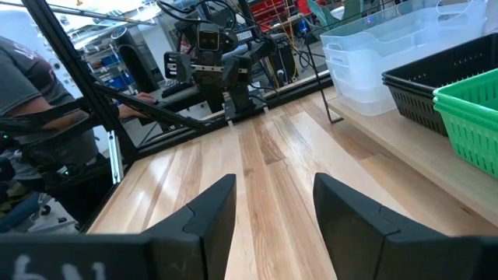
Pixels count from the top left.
For the fingertips to meet the green basket at (461,113), what sideways, vertical and forward/back shift is required? Use cm.
16.8 centimetres to the right, 0.3 centimetres up, 11.2 centimetres forward
The black basket at (414,102): left or right of the hand?
right
how far do I still have to push forward to be even with the black basket at (414,102)
Use cm.
20.4 centimetres
